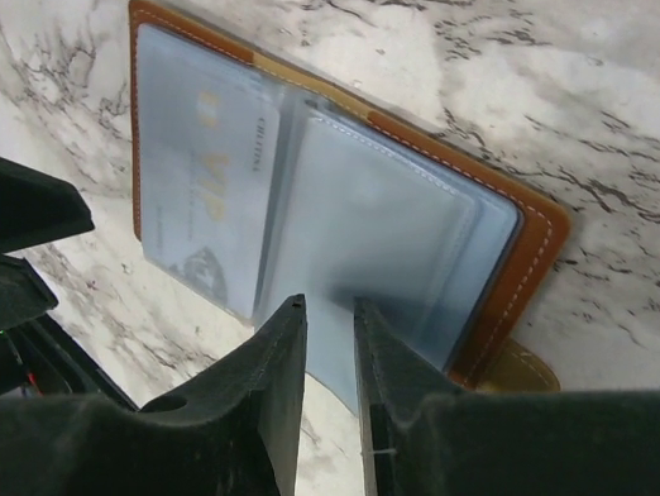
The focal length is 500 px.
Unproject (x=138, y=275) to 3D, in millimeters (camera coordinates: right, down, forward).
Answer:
(-100, 14, 263)

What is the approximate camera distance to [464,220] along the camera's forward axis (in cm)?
12.0

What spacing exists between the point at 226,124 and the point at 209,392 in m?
0.10

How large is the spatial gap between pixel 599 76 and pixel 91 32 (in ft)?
0.66

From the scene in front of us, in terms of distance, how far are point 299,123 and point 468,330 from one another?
0.07m

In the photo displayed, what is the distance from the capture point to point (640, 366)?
112mm

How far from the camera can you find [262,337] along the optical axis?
110 millimetres

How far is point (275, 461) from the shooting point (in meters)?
0.08

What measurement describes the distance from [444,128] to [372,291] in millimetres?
51

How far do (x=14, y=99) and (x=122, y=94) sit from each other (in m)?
0.12

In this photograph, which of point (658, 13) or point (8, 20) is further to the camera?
point (8, 20)

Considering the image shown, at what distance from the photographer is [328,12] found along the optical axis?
13.3 centimetres

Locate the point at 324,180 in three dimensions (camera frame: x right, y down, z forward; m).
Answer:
(-0.002, -0.019, 0.141)

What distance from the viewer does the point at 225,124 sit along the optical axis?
157 millimetres

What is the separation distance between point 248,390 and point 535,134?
0.268 feet

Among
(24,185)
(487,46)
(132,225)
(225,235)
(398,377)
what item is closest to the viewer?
(398,377)

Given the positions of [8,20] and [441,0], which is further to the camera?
[8,20]

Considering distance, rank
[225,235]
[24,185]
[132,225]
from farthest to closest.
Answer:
[132,225] > [225,235] > [24,185]

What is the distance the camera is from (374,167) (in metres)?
0.13

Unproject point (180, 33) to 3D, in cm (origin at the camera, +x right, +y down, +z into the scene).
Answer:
(-5.0, -7.2, 16.6)

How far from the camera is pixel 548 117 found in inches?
4.18

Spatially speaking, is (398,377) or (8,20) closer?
(398,377)

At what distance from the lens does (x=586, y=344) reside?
11.8 cm
